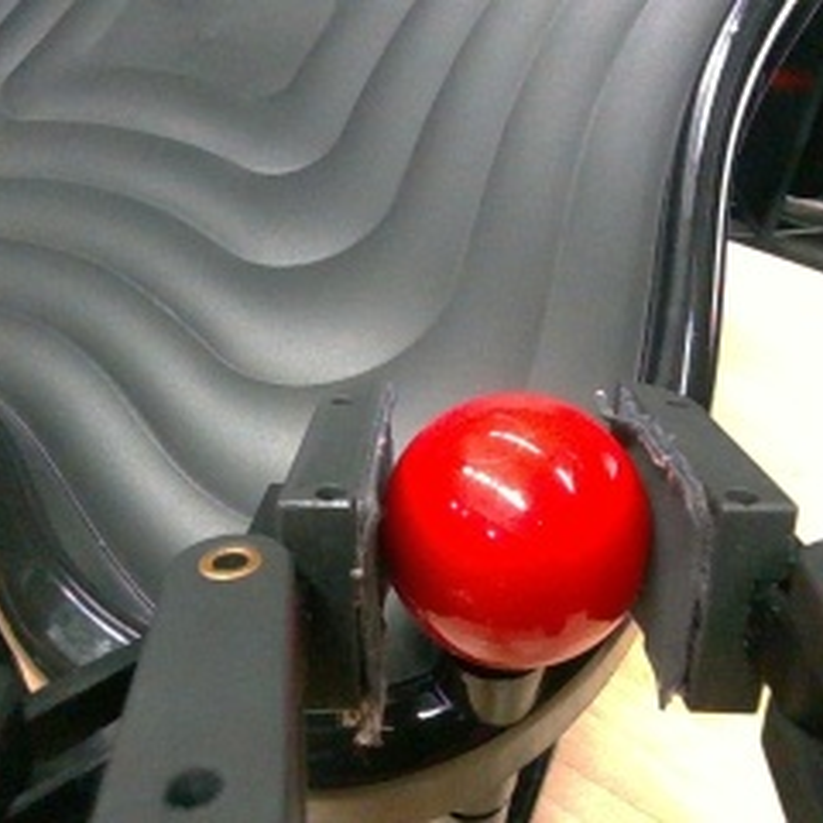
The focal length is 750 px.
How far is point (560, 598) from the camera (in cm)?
7.9
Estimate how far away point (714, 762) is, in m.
0.208
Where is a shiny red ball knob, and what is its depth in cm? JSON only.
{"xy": [516, 529], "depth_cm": 8.0}
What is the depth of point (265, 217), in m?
0.193
